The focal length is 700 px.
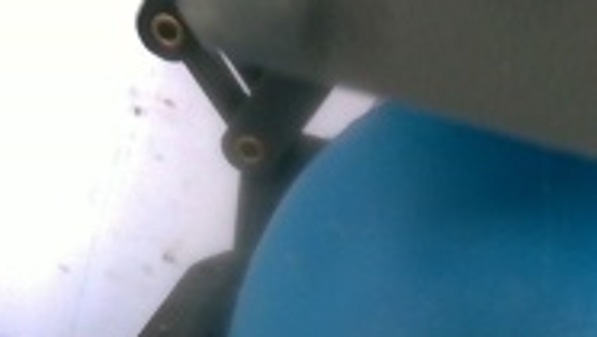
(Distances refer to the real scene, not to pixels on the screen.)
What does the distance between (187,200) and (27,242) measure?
0.092m

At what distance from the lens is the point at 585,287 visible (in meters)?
0.063

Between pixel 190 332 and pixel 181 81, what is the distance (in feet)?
0.954

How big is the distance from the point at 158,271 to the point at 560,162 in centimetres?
33.0

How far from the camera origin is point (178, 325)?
3.36 inches

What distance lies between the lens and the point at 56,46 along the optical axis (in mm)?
374

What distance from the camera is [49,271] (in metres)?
0.388

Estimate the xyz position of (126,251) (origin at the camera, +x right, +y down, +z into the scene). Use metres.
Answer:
(-0.090, 0.045, 0.379)

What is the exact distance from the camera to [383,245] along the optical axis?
0.069 meters

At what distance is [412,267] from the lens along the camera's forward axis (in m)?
0.067

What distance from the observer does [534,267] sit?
0.064m

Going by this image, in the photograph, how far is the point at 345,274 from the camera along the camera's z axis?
0.070m

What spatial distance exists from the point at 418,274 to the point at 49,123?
343mm

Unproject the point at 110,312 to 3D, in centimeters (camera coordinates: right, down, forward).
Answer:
(-10.0, 7.9, 38.5)

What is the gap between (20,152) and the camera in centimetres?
38.3

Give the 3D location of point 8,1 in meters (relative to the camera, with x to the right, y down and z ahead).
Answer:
(-0.142, -0.081, 0.376)

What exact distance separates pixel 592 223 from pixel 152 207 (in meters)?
0.326
